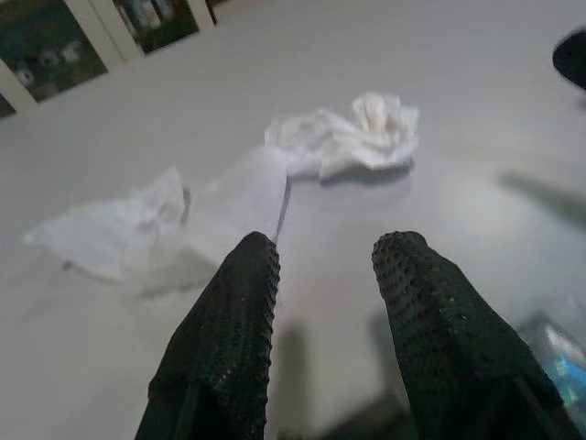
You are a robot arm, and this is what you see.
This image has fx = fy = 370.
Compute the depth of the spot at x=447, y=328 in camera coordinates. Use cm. About 6.4 centimeters from the camera.
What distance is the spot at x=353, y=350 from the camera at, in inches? 5.8 inches.
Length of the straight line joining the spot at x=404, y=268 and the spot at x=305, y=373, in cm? Straight line: 8.5 centimeters.
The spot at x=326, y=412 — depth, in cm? Looks like 13.6 centimeters.
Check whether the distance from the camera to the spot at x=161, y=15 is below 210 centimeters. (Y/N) Y
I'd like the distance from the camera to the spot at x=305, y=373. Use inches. 5.8 inches.
